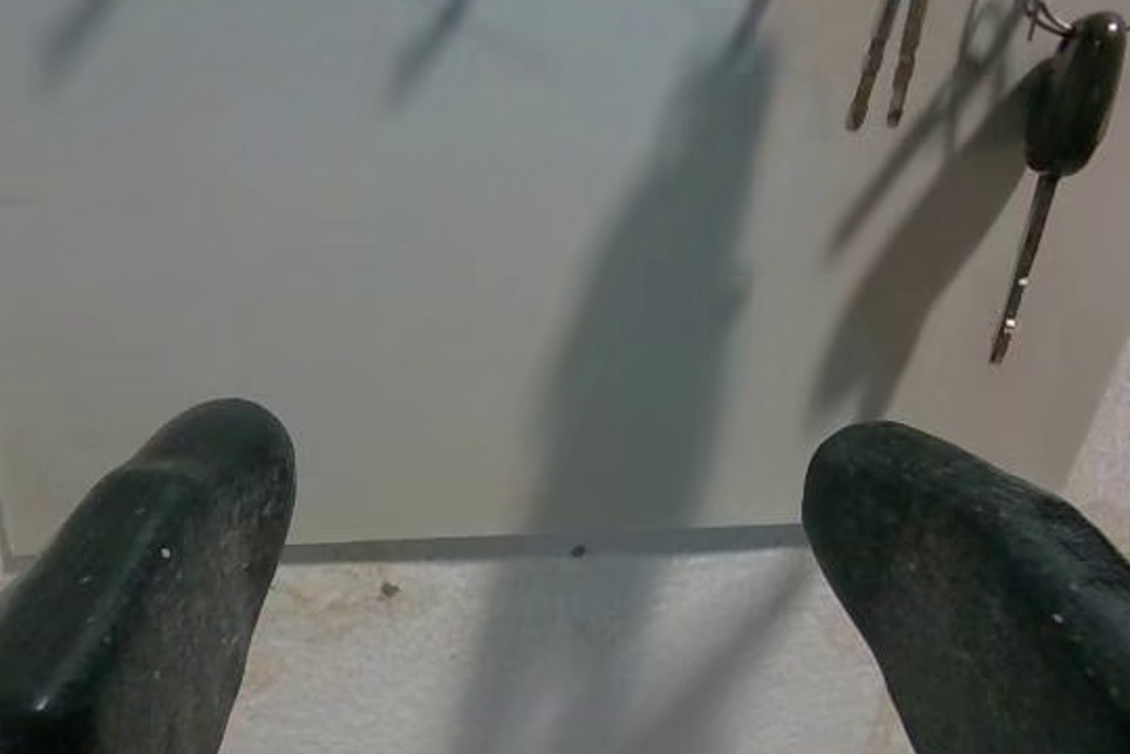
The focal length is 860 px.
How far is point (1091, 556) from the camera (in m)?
0.068
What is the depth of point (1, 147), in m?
0.165
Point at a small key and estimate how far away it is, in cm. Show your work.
Pixel: (1074, 95)
Opposite edges: (997, 363), (1097, 13)
Size in the image = sqrt((1097 - 997)**2 + (363 - 13)**2) = 364 px
Real size ~ 8.5 cm
Depth = focal length * real size / size in the image = 860 * 8.5 / 364 = 20.1 cm
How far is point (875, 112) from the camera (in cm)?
19.7
